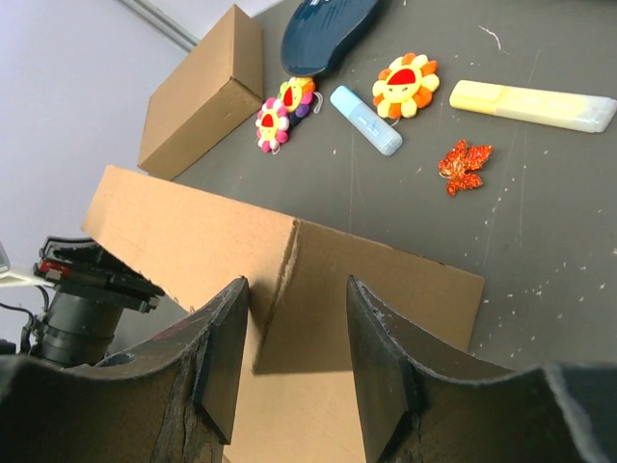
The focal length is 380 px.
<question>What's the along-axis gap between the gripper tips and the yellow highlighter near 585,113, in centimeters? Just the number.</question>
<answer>13.9</answer>
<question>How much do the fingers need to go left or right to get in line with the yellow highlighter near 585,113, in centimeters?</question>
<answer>right by 18.7</answer>
